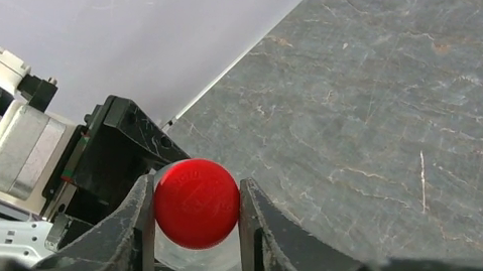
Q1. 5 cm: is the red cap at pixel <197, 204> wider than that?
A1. no

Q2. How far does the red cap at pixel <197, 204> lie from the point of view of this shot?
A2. About 0.133 m.

